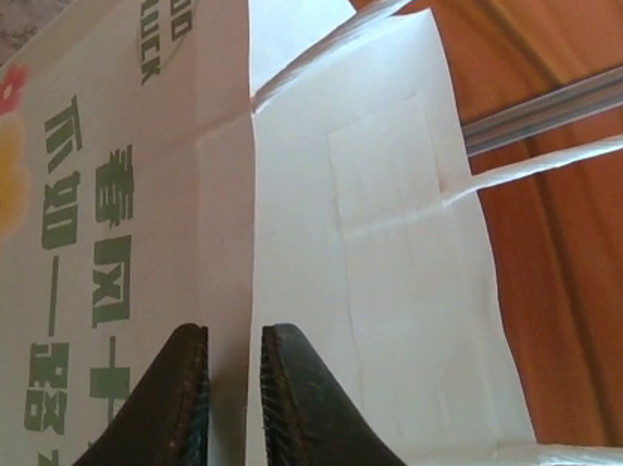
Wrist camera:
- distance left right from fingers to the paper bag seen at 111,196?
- 2.9 centimeters left, more or less.
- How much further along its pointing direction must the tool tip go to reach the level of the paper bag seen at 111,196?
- About 4.6 centimeters, forward only.
